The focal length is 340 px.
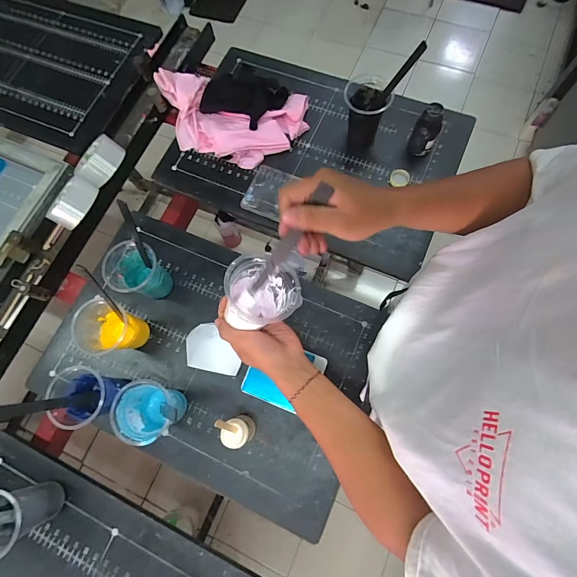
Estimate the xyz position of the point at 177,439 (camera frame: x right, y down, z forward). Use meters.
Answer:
(-0.193, 0.263, 0.594)

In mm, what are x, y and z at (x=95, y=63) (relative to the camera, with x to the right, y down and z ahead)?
(-490, -571, 866)

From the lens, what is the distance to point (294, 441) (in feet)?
1.91

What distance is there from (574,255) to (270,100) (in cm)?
65.2

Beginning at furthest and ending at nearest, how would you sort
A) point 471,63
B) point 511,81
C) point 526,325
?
point 471,63
point 511,81
point 526,325

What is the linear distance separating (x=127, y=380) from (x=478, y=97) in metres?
1.72

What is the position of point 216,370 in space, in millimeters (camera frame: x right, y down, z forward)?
(-131, 149, 617)

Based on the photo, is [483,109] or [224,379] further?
[483,109]

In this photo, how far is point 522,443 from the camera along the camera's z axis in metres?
0.22

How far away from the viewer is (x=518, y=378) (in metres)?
0.24

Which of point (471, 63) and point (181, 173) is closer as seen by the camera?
point (181, 173)

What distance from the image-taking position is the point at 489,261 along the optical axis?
0.34m

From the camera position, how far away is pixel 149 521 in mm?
565

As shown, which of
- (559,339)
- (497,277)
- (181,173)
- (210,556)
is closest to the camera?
(559,339)

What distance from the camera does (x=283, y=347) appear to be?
0.45 meters

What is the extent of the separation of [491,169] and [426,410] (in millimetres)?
285

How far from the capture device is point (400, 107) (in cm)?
69.7

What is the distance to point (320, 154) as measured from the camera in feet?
2.34

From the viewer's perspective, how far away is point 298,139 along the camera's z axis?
2.369 feet

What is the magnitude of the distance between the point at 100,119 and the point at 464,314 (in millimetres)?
884

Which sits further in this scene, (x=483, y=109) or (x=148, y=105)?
(x=483, y=109)

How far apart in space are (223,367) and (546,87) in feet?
5.62

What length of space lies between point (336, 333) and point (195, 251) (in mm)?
320
